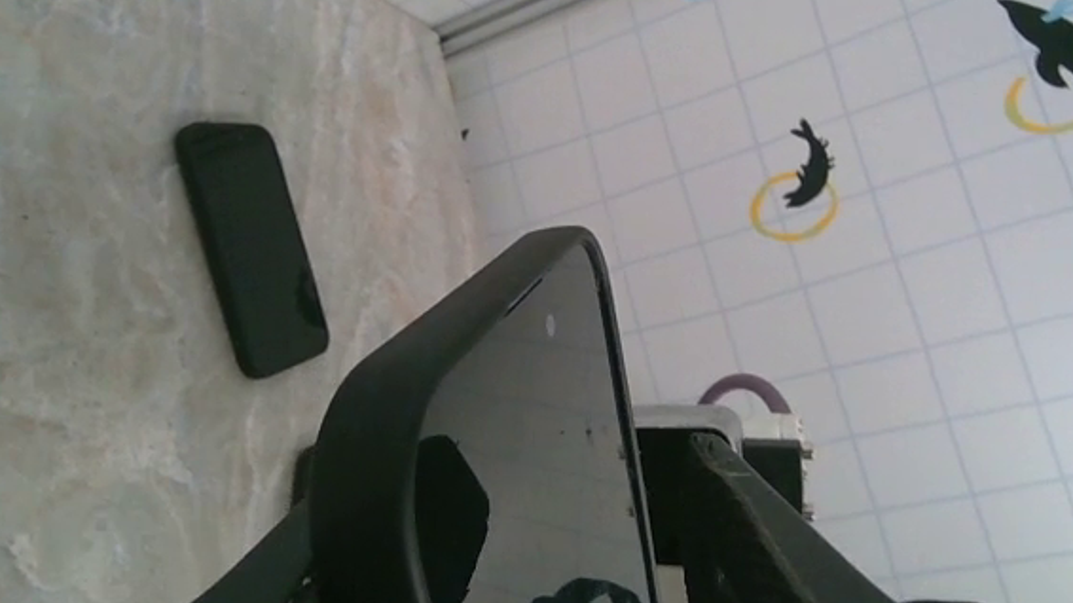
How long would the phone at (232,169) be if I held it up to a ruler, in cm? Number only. 14.8
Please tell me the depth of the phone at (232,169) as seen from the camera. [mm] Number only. 435
